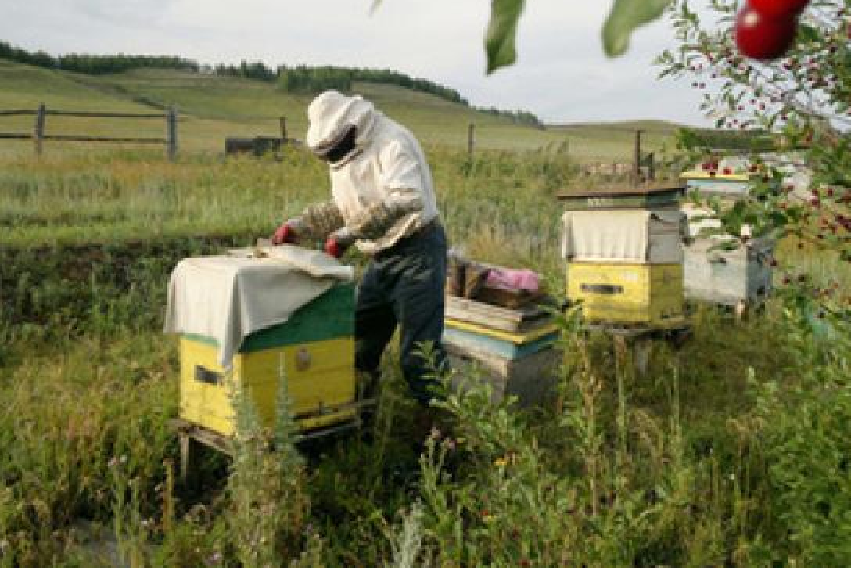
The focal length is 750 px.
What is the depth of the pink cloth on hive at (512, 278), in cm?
504.7
